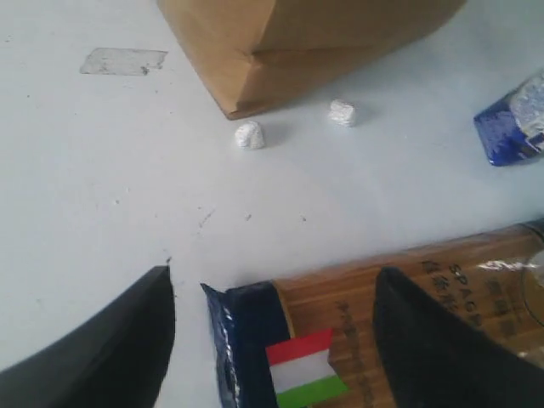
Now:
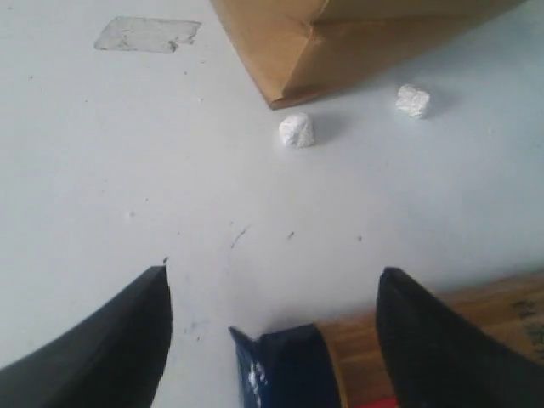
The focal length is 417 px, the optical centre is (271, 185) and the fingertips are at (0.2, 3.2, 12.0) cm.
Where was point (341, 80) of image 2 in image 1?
[282, 96]
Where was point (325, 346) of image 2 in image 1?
[277, 294]
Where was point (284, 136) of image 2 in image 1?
[239, 140]
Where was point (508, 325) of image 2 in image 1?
[421, 277]
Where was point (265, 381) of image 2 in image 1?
[230, 319]
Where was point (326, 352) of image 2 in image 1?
[278, 298]
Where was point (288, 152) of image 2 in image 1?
[243, 153]
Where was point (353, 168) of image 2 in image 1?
[296, 165]
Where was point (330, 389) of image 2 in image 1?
[280, 323]
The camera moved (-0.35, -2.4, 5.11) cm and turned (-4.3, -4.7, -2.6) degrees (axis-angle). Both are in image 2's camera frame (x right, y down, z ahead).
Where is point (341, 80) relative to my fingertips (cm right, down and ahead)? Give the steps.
Same point in image 1: (282, 96)
Lens distortion: small
Without the rotation = (282, 96) rotated by (4.3, 4.7, 2.6) degrees = (322, 63)
Shift in x = 322 - 341 = -19 px
Pixels from centre = 322 - 271 = 51 px
Depth = (focal length * move right - pixels from centre * move ahead) / shift = (417 * (-0.35) - 51 * 5.11) / (-19) = (-145.95 - 260.61) / (-19) = -406.56 / (-19) = 21.4 cm
Right of the camera = (x - centre x) * depth / focal length = (341 - 271) * 21.4 / 417 = 3.6 cm
Down from the camera = (y - centre y) * depth / focal length = (80 - 185) * 21.4 / 417 = -5.4 cm
Offset = (right, down, depth) - fingertips = (3.6, -5.4, 21.4) - (0.2, 3.2, 12.0) = (3.4, -8.6, 9.4) cm
If I closed now, would that point be between the fingertips? no
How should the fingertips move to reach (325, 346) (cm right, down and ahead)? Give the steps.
Same point in image 1: (277, 294)
Lens distortion: small
Without the rotation = (277, 294) rotated by (4.3, 4.7, 2.6) degrees = (307, 262)
Shift in y = 262 - 346 = -84 px
Pixels from centre = 262 - 185 = 77 px
Depth = (focal length * move down - pixels from centre * move ahead) / shift = (417 * (-2.4) - 77 * 5.11) / (-84) = (-1000.8 - 393.47) / (-84) = -1394.27 / (-84) = 16.6 cm
Right of the camera = (x - centre x) * depth / focal length = (325 - 271) * 16.6 / 417 = 2.1 cm
Down from the camera = (y - centre y) * depth / focal length = (346 - 185) * 16.6 / 417 = 6.4 cm
Offset = (right, down, depth) - fingertips = (2.1, 6.4, 16.6) - (0.2, 3.2, 12.0) = (1.9, 3.2, 4.6) cm
If I closed now, would that point be between the fingertips? no
